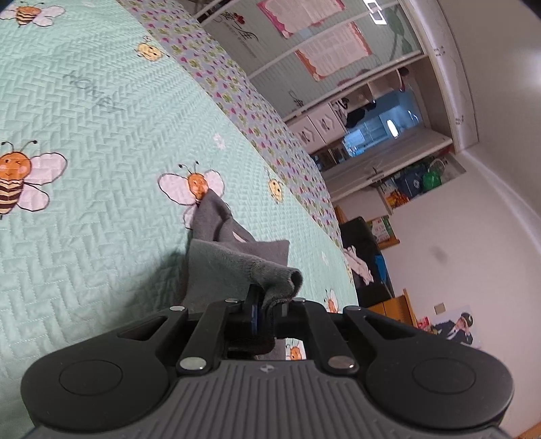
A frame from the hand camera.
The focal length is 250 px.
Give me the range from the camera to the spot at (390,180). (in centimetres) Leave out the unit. 278.3
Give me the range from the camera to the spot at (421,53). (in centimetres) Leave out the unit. 162.9
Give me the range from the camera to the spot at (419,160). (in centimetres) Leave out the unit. 250.7
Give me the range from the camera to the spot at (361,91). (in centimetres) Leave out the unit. 232.4
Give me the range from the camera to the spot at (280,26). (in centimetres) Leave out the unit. 163.3
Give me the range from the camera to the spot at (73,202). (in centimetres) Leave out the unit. 23.3
